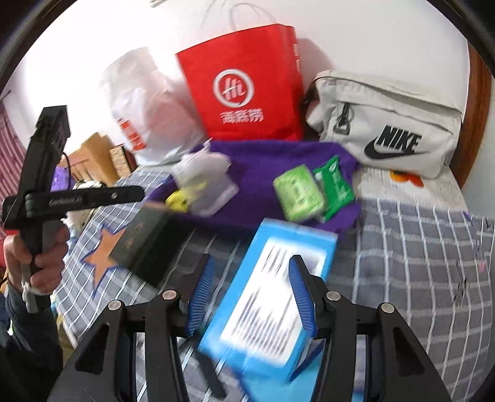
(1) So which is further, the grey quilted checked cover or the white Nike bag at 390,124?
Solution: In terms of distance to the camera, between the grey quilted checked cover and the white Nike bag at 390,124 the larger belongs to the white Nike bag.
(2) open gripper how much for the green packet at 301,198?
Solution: The green packet at 301,198 measures 2.4 inches across.
